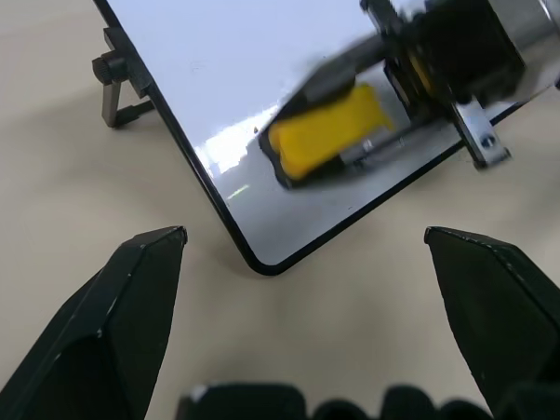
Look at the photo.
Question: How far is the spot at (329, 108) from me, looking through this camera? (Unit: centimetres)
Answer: 16.8 centimetres

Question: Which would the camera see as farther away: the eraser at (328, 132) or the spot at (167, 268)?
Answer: the eraser at (328, 132)

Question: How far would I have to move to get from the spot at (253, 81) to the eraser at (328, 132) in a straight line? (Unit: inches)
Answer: 2.0 inches

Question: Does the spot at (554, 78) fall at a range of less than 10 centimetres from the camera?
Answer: no

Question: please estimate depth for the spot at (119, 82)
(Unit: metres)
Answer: 0.164 metres

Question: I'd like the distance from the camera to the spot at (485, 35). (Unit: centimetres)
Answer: 14.1 centimetres

